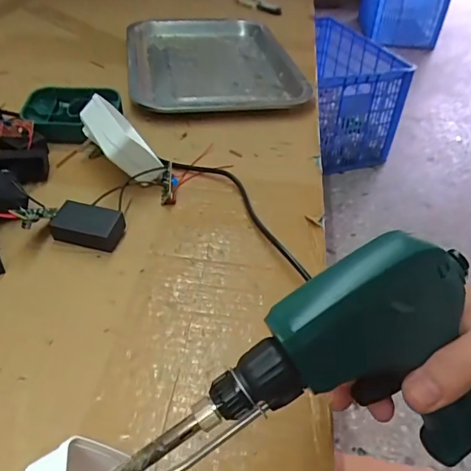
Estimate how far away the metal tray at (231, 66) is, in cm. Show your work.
Edge pixels: (128, 92), (312, 86)
True size ≈ 24.5 cm
Size in the image = √((312 - 128)² + (92 - 86)²) = 184 px
Focal length ≈ 460 px
Distance = focal length × true size / size in the image = 460 × 24.5 / 184 = 61.2 cm
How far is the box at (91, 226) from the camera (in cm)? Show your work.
Edge pixels: (51, 219), (124, 235)
True size ≈ 5.7 cm
Size in the image = √((124 - 51)² + (235 - 219)²) = 75 px
Distance = focal length × true size / size in the image = 460 × 5.7 / 75 = 35.0 cm
